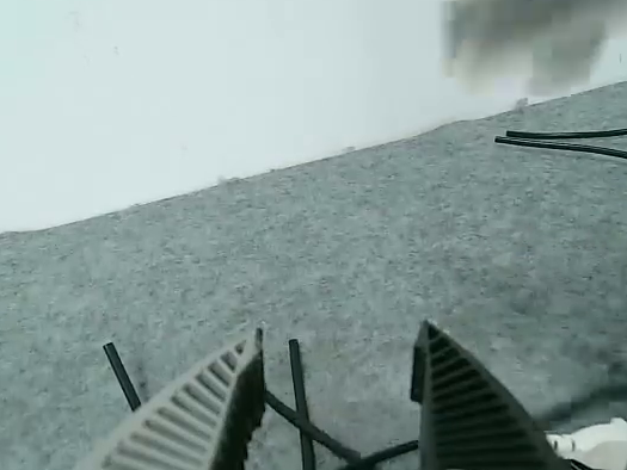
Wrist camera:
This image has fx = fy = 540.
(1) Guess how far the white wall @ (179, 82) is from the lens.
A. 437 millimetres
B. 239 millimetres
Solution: A
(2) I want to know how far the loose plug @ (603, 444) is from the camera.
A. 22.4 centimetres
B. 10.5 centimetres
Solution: A
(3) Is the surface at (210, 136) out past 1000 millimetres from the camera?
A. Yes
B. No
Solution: B
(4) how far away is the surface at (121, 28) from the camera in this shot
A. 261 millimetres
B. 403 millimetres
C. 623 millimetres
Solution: B
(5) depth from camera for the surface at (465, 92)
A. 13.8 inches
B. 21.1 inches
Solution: B
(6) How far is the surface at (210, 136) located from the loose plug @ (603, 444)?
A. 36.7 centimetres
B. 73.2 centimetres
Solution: A
